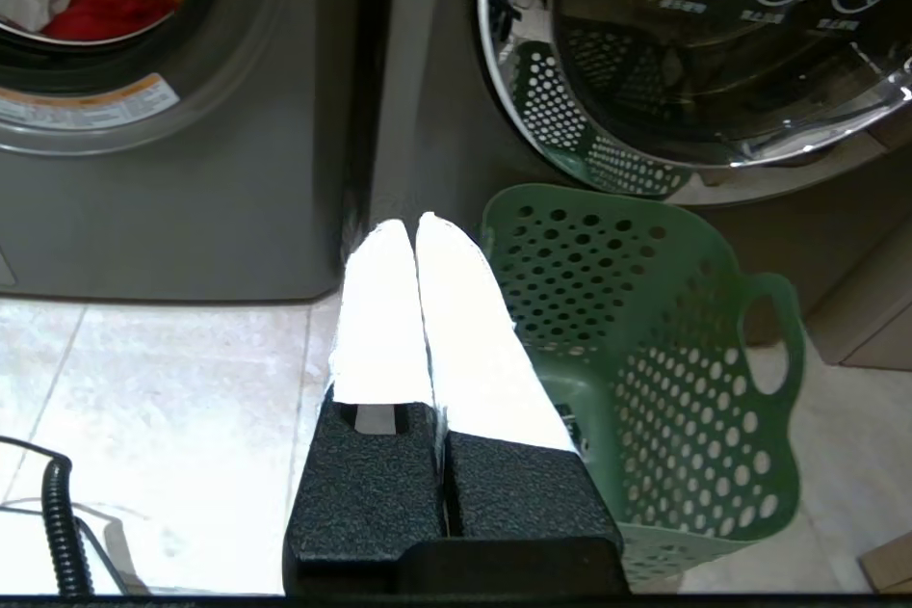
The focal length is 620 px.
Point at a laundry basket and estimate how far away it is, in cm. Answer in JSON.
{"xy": [649, 368], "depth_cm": 77.0}
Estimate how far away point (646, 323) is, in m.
0.784
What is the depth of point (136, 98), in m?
0.701
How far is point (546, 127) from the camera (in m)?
0.653
